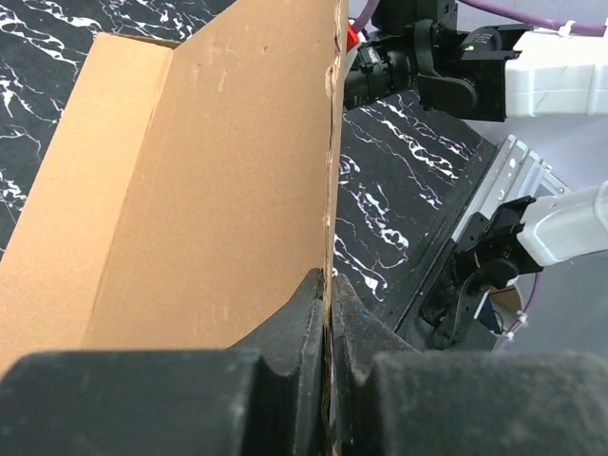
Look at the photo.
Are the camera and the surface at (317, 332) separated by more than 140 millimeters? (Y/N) N
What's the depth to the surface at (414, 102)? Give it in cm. 66.9
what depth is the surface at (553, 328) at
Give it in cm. 58.3
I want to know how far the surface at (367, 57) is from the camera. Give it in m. 0.368
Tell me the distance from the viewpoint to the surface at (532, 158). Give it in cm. 69.6
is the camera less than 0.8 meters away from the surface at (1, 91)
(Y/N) Y
